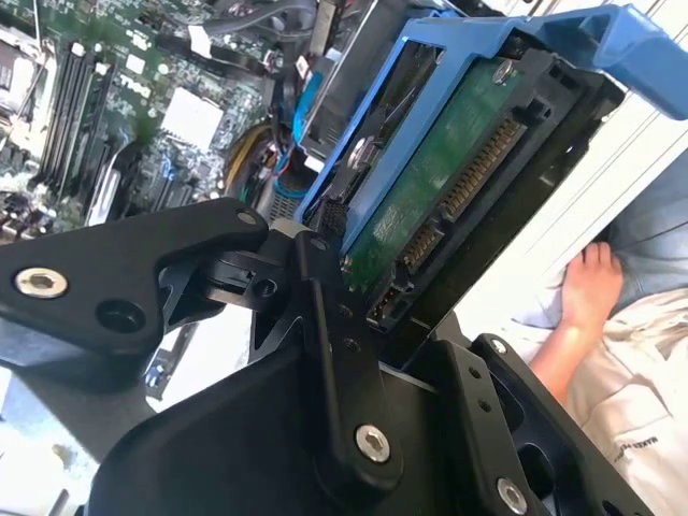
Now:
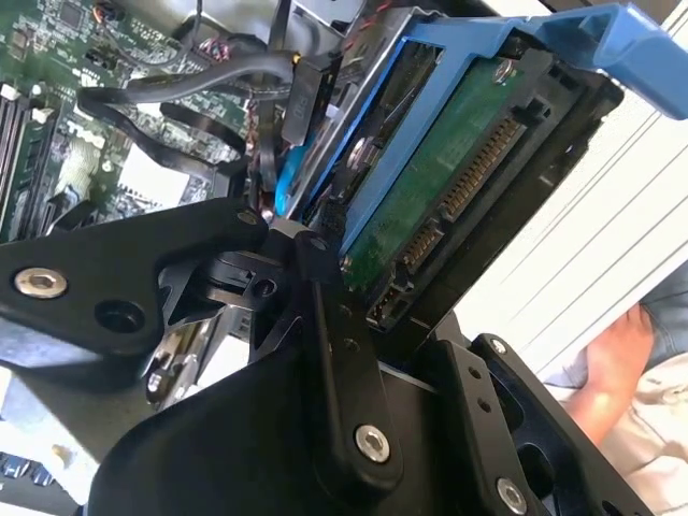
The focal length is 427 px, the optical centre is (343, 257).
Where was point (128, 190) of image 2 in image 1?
[169, 133]
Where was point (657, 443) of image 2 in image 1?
[625, 374]
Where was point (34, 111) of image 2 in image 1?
[98, 64]
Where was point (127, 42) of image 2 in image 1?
[170, 7]
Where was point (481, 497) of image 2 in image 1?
on the gripper
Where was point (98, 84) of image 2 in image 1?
[146, 43]
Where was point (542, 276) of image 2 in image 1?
hidden
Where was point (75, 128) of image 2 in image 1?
[127, 80]
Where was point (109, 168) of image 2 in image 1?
[153, 114]
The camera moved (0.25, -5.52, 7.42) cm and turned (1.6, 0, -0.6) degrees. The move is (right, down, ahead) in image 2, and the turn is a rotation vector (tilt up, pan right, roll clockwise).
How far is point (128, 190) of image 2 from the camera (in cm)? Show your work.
In image 1: (169, 133)
Lens distortion: small
With the camera's turn undone = (169, 133) rotated by (-1.6, 0, 0.6) degrees = (172, 144)
Parallax in y = 144 - 190 = -46 px
Pixels from centre = 144 - 257 = -113 px
Depth = (focal length * move down - pixels from centre * move ahead) / parallax = (427 * (-5.52) - (-113) * 7.42) / (-46) = (-2357.04 - (-838.46)) / (-46) = -1518.58 / (-46) = 33.0 cm
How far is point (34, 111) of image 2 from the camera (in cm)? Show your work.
In image 1: (98, 64)
Lens distortion: small
With the camera's turn undone = (98, 64) rotated by (-1.6, 0, 0.6) degrees = (103, 76)
Parallax in x = 103 - 34 = 69 px
Pixels from centre = 103 - 343 = -240 px
Depth = (focal length * move right - pixels from centre * move ahead) / parallax = (427 * 0.25 - (-240) * 7.42) / 69 = (106.75 - (-1780.8)) / 69 = 1887.55 / 69 = 27.4 cm
